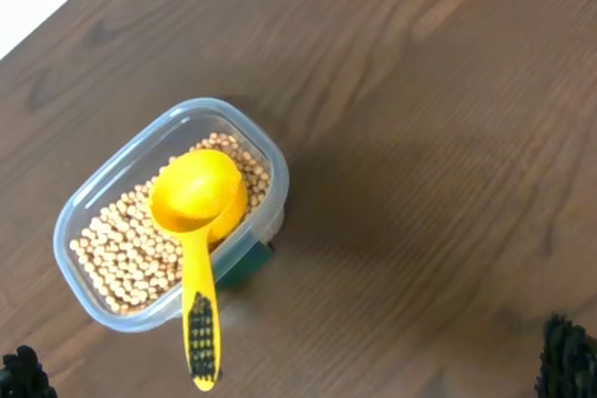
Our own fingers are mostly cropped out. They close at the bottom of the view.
[request] How far must the fingertips go to be at the bright yellow scoop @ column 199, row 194 in mm? No need to be exact. Tell me briefly.
[reply] That's about 251mm.
